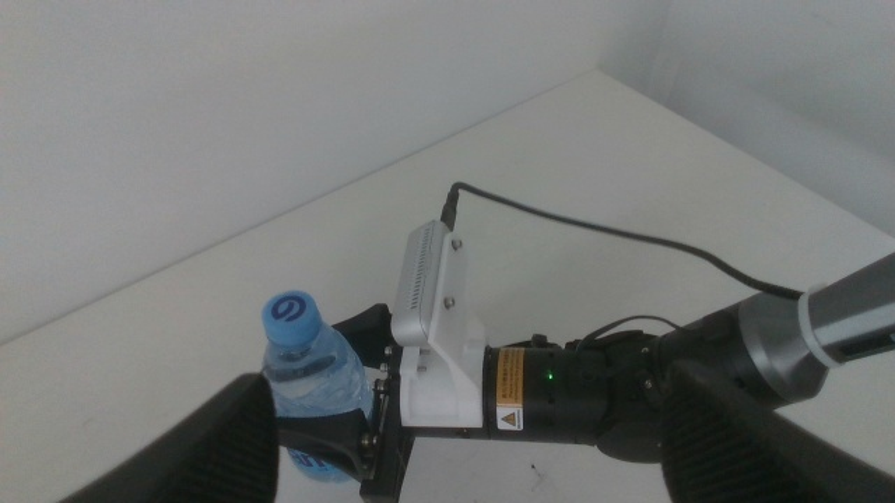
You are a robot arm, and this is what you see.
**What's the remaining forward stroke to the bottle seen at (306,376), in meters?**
Still 0.201 m.

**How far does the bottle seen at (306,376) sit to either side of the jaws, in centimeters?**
My estimate is 8.1 cm to the left.

